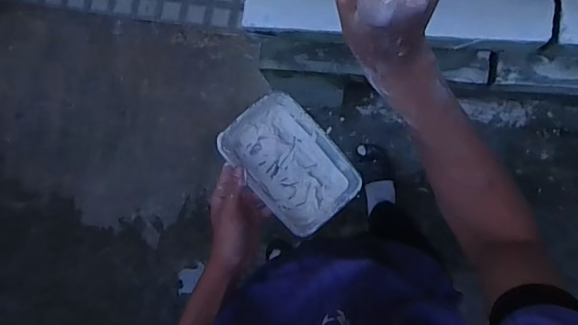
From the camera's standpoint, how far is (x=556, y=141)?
1.494 meters

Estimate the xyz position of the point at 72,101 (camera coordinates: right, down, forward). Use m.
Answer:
(-0.876, -0.244, 1.786)

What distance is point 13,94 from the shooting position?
1.734 metres

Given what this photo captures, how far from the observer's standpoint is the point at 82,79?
177.5 centimetres

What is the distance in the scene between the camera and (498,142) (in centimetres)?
150.9

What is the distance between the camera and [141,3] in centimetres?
172.5

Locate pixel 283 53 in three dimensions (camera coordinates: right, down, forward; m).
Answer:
(-0.013, -0.264, 1.070)

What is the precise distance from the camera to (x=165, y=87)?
1666 mm

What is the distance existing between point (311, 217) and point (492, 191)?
23.8 cm

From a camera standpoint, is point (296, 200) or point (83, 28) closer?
point (296, 200)

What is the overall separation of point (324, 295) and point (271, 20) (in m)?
0.512

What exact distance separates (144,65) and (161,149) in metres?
0.338

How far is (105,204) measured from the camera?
5.406ft

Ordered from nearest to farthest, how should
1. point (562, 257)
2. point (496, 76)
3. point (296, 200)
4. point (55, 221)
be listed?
point (296, 200) → point (496, 76) → point (562, 257) → point (55, 221)

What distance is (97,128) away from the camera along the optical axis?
5.330 feet

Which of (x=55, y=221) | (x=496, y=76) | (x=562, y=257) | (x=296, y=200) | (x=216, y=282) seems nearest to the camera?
(x=216, y=282)

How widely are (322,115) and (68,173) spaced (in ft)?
3.192

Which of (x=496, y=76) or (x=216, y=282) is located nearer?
(x=216, y=282)

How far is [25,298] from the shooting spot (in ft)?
5.494

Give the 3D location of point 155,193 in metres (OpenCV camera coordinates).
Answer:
(-0.492, 0.116, 1.629)

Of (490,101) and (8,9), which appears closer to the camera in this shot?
(490,101)

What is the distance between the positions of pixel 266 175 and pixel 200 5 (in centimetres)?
128.4

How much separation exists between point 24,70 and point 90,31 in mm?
300
